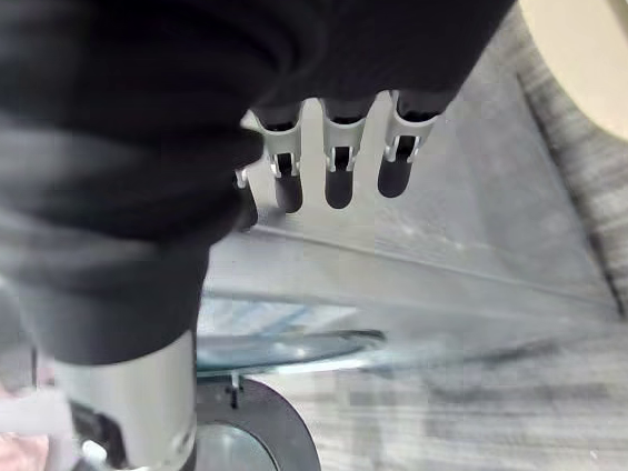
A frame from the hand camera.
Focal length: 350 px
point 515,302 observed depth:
38 centimeters
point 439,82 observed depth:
9 centimeters
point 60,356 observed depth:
7 centimeters
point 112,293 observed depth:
6 centimeters
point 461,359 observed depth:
65 centimeters
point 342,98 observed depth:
9 centimeters
